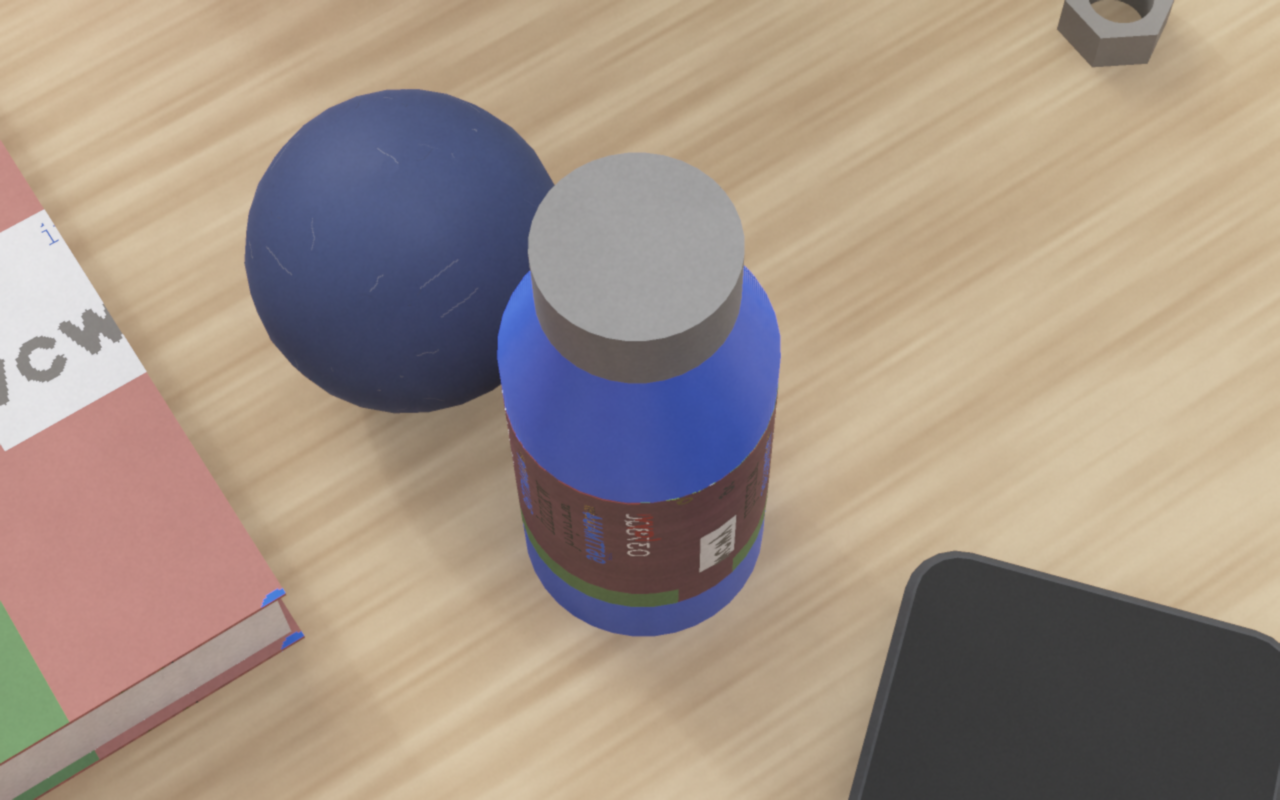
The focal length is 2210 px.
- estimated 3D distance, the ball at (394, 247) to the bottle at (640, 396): 66 mm
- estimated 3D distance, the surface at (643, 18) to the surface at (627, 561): 136 mm
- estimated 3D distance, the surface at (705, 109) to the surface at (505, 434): 80 mm
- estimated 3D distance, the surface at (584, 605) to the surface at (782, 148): 105 mm
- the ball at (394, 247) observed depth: 359 mm
